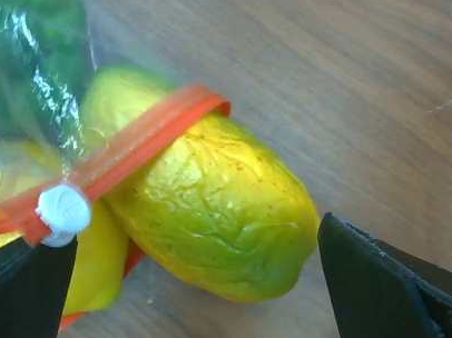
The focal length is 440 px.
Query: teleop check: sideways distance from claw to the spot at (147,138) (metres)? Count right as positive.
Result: -0.017
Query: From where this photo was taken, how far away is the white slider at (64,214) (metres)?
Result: 0.124
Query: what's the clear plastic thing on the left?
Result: It looks like a clear plastic zip bag with produce in it.
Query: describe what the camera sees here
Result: A wrinkled yellow-green fruit or pepper sticks out past the orange-red edge of a clear bag holding more produce, on a brown wood-grain surface, with dark gripper fingers at the lower left and right.
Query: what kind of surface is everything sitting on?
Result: It's a brown surface with a wood-grain look.
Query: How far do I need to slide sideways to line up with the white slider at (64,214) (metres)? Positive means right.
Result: -0.037
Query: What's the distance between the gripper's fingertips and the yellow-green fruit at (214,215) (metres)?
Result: 0.007
